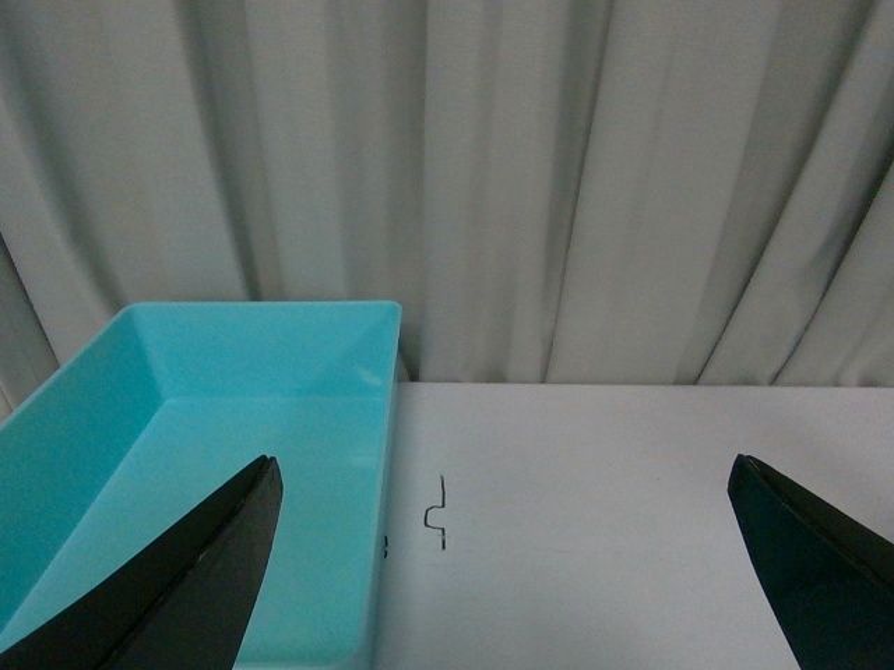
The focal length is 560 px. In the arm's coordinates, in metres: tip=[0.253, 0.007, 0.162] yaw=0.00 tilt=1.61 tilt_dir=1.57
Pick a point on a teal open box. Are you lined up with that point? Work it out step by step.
Teal open box: at (266, 307)
Spot straight below the gripper: below the image
Gap right in the image ≈ -0.162 m
Gap up in the image ≈ 0.362 m
Image right, in the arm's axes = (cos(yaw), sin(yaw)) = (cos(0.00), sin(0.00)) = (1.000, 0.000)
Image up, in the arm's axes = (-sin(yaw), cos(yaw)) = (0.000, 1.000)
Move = gap right × image right + gap up × image up = -0.162 × (1.000, 0.000) + 0.362 × (0.000, 1.000) = (-0.162, 0.362) m
Goal = tip + move = (0.253, 0.007) + (-0.162, 0.362) = (0.091, 0.369) m
Distance to move = √((-0.162)² + 0.362²) = 0.397 m
Lined up (within 0.02 m)? 0.397 ≥ 0.02, so no
